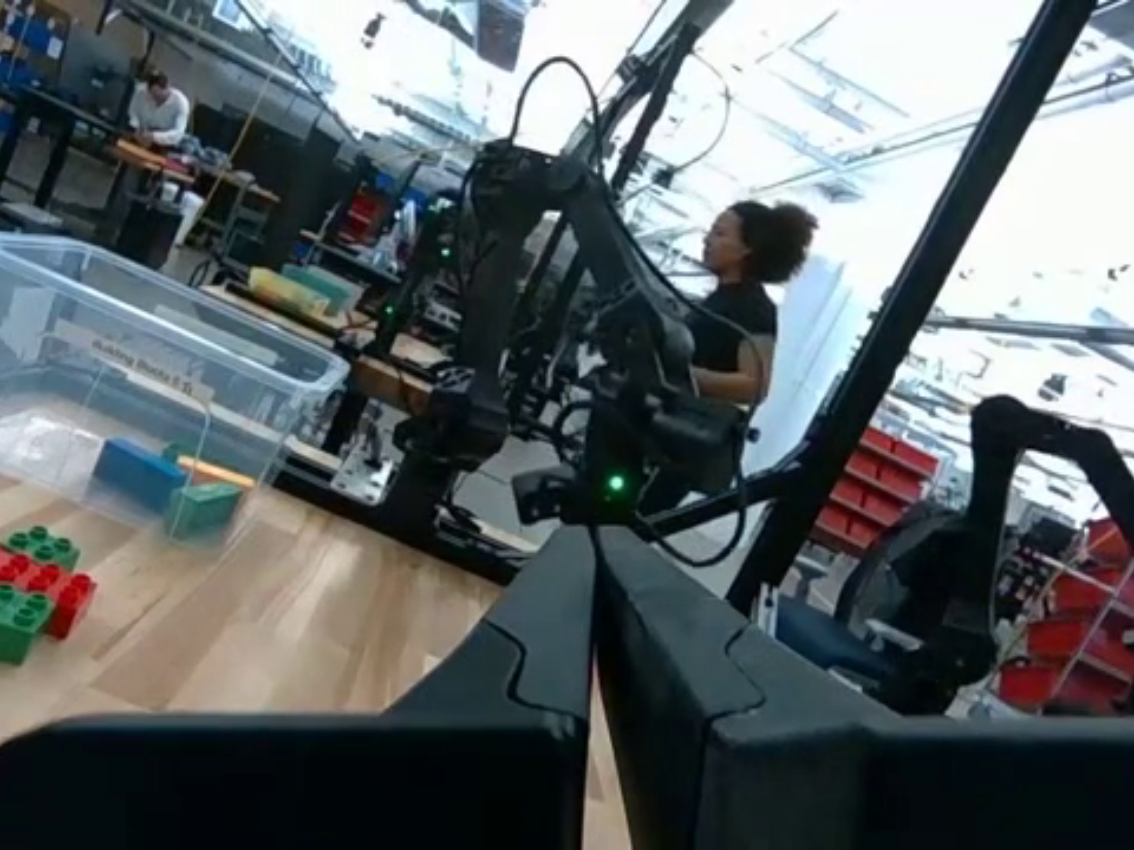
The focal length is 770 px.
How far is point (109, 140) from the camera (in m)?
4.291
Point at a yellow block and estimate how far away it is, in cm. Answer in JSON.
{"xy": [204, 471], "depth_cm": 54.6}
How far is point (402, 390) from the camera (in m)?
1.848
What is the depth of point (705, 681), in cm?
6.4
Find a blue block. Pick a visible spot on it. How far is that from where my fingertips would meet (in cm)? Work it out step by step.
Where the fingertips would meet: at (598, 565), depth ≈ 11.0 cm
Blue block: at (131, 468), depth ≈ 53.4 cm
Forward = object depth − fingertip depth = 53.4 − 11.0 = 42.4 cm
Right of the fingertips ≈ -28.7 cm
Down from the fingertips ≈ 0.7 cm
Straight-line distance = √(forward² + right² + down²) = √(42.4² + (-28.7)² + 0.7²) = 51.2 cm
